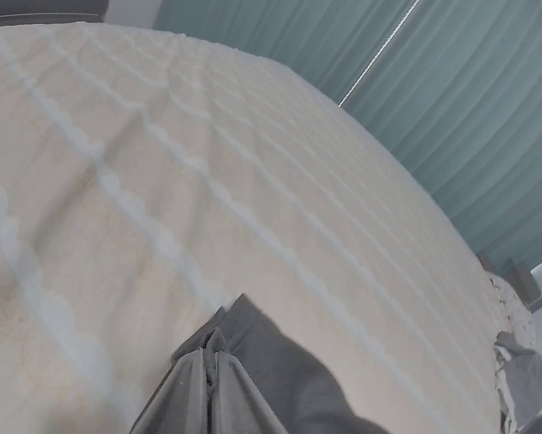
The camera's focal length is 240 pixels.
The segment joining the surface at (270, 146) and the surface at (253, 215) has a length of 5.7 inches.
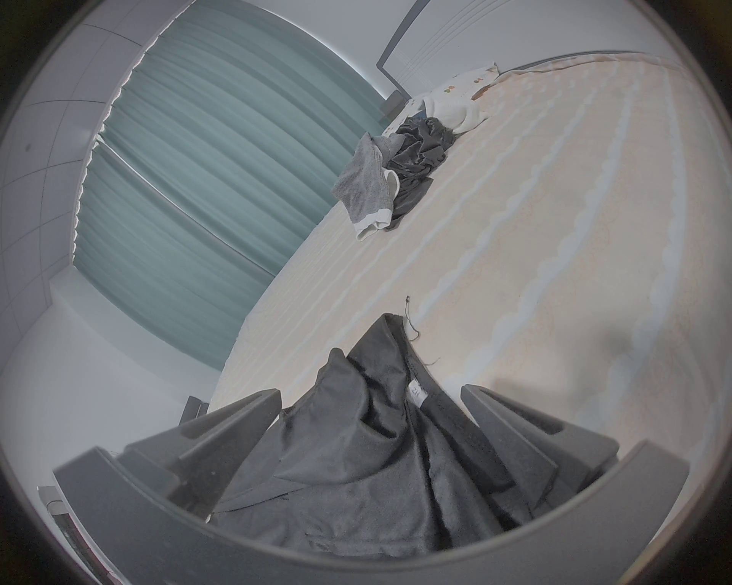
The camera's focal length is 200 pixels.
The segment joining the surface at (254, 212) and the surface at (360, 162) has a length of 53.4 inches.
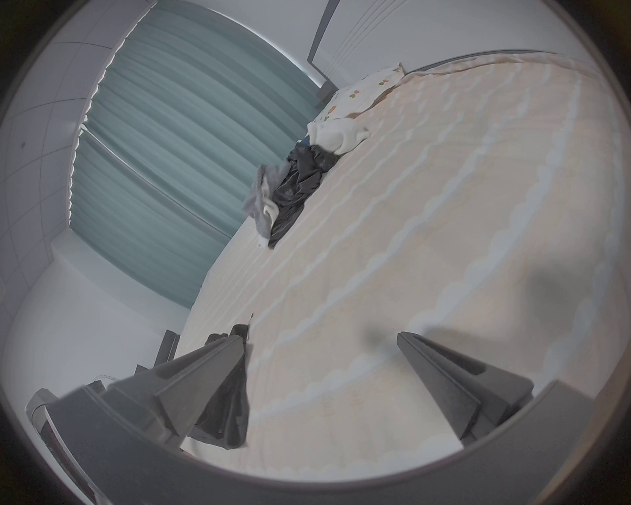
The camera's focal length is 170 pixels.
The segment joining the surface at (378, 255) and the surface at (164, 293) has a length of 119.4 inches.
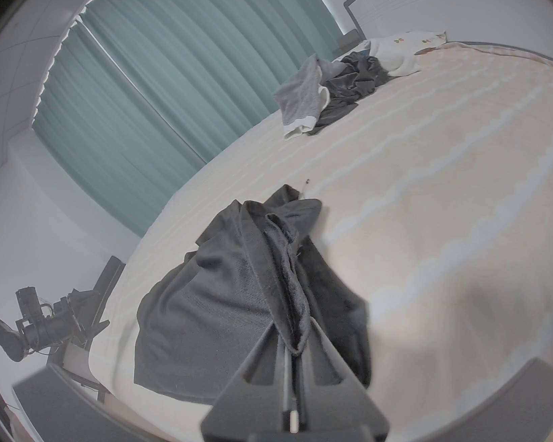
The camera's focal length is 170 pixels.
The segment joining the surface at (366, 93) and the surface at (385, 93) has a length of 1.9 inches.
